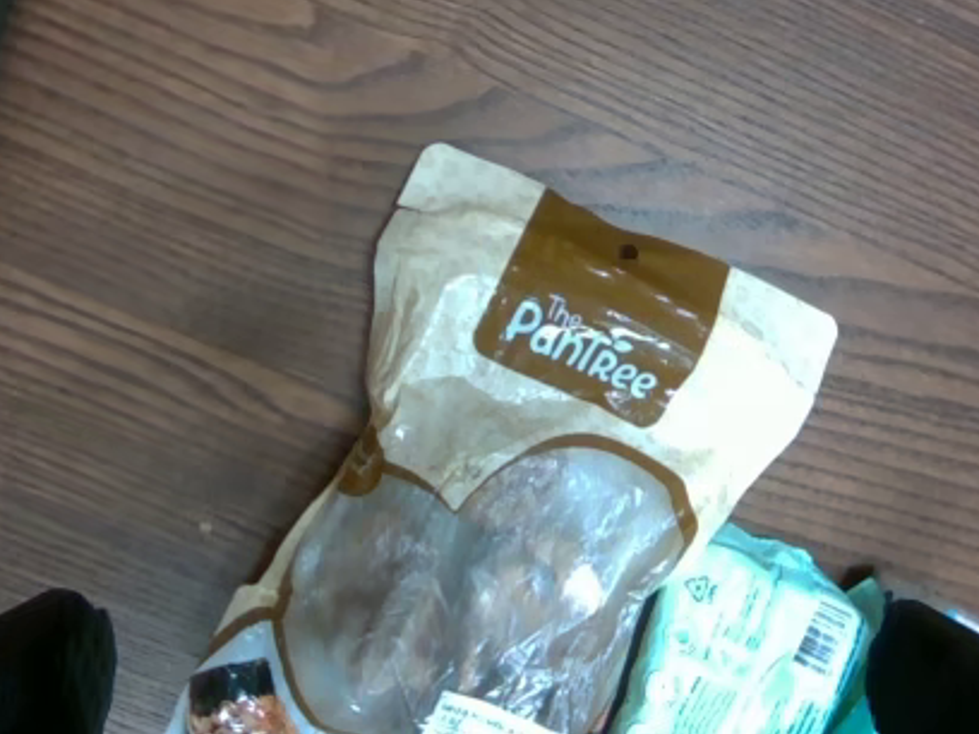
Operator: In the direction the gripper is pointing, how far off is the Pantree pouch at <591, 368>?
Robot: 15.4 cm.
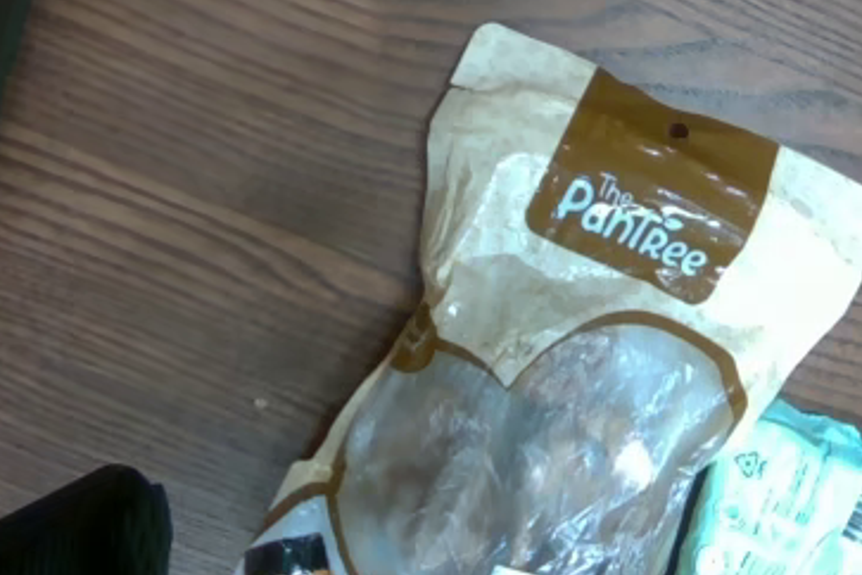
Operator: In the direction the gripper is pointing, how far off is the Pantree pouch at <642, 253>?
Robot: 15.3 cm.
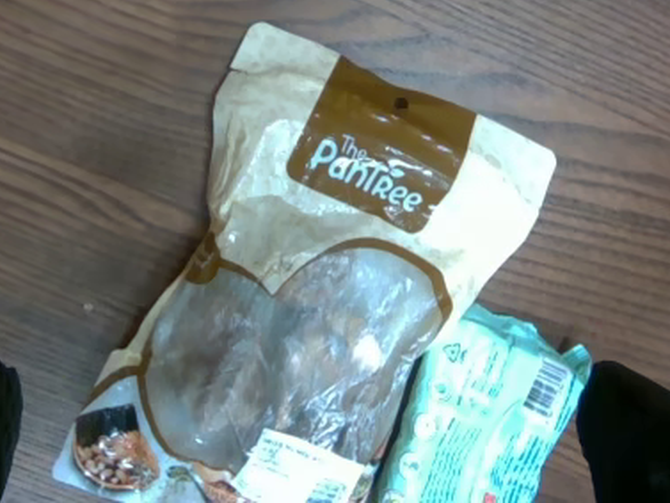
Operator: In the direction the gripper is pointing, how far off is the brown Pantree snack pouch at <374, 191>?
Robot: 15.4 cm.
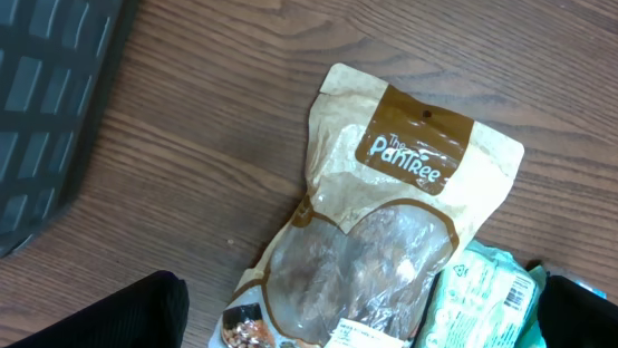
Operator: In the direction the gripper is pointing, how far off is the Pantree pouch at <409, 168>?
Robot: 15.4 cm.
